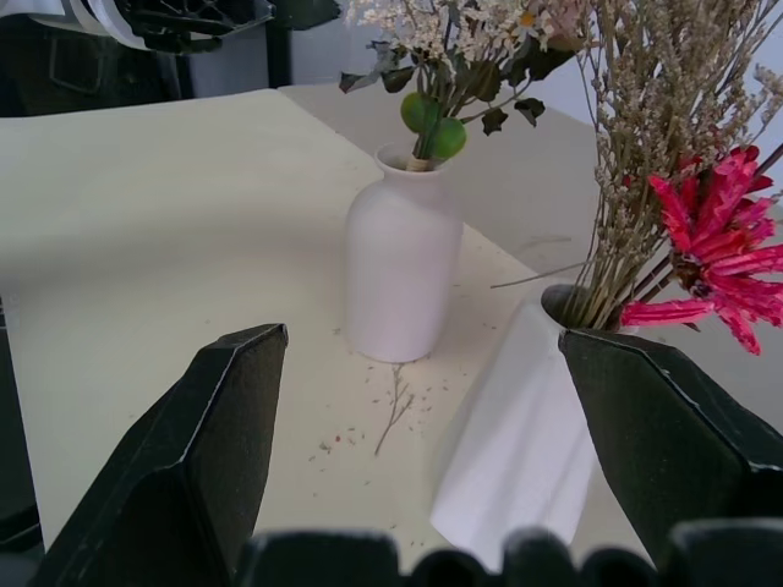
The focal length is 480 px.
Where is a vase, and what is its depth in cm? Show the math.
Pixel: (404, 231)
Edge pixels: (346, 245), (455, 263)
Size in pixels = √((455 - 346)² + (263 - 245)²) = 110 px
Real size ≈ 7.1 cm
Depth = focal length · real size / size in pixels = 480 · 7.1 / 110 = 31.0 cm
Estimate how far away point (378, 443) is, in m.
0.30
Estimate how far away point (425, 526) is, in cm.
26.2
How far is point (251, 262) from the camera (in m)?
0.43
